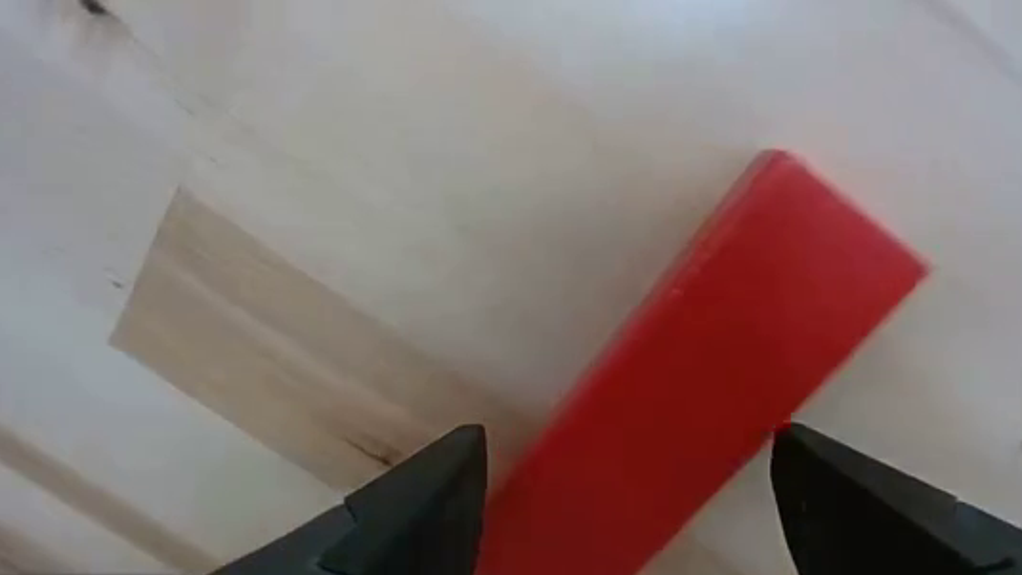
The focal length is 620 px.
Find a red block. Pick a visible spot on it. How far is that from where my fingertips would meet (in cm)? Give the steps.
Where the fingertips would meet: pixel (630, 454), depth: about 10.9 cm
Red block: pixel (581, 516), depth: about 11.5 cm
Ahead = object depth - fingertip depth = 11.5 - 10.9 = 0.6 cm
Right of the fingertips: about -0.9 cm
Down from the fingertips: about 1.3 cm
Total distance = sqrt(ahead^2 + right^2 + down^2) = sqrt(0.6^2 + (-0.9)^2 + 1.3^2) = 1.7 cm
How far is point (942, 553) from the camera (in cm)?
6.4
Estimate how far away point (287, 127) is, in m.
0.105
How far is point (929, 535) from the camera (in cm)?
6.6
